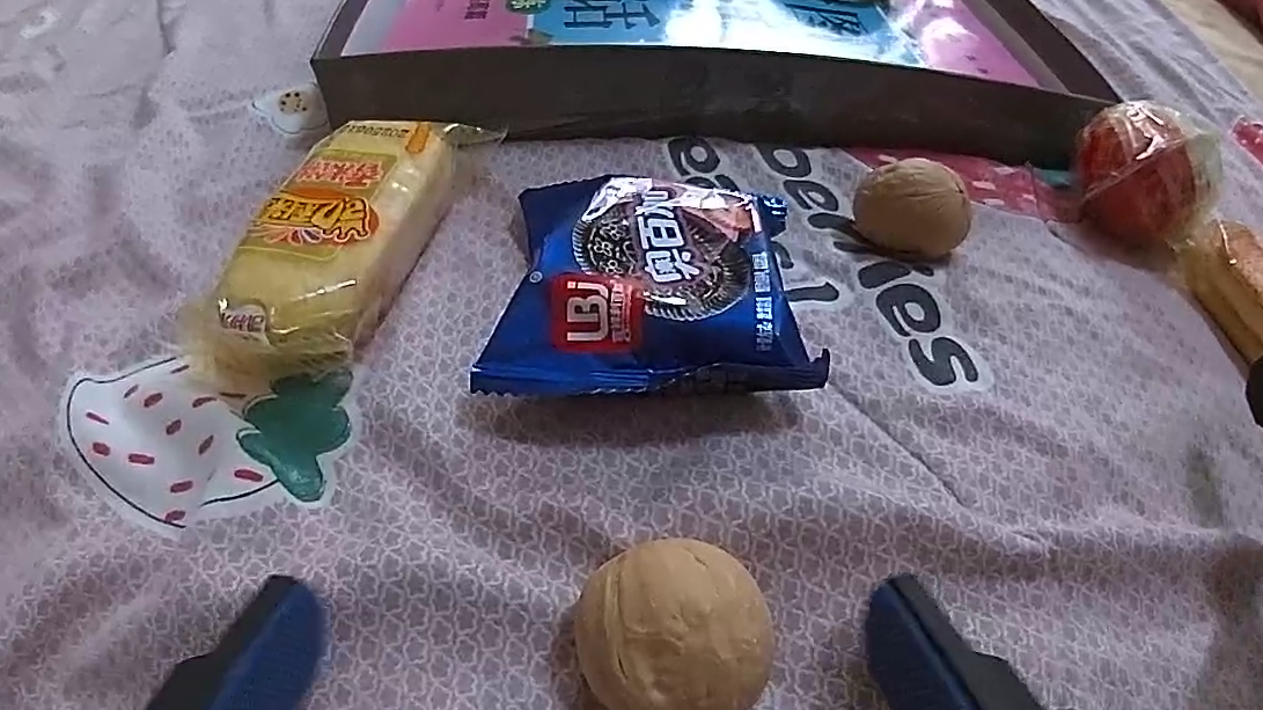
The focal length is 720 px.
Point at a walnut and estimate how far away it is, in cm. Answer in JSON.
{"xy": [673, 638], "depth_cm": 10.5}
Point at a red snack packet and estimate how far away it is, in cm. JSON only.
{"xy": [1142, 169], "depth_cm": 17.4}
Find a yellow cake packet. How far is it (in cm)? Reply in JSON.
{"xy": [333, 239], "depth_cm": 15.3}
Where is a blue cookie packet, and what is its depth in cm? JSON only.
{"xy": [650, 285], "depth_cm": 15.1}
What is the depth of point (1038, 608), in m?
0.116
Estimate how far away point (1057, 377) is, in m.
0.156
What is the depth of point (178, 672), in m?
0.076
